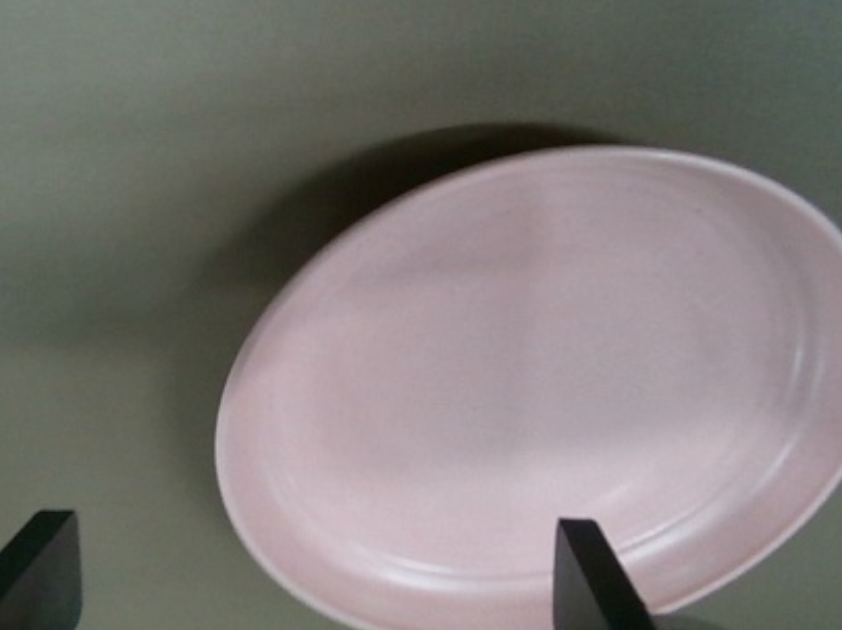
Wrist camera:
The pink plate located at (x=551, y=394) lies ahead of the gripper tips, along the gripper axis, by 3.5 inches.
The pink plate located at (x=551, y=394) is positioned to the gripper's right.
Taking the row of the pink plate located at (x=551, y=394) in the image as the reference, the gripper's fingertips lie below it.
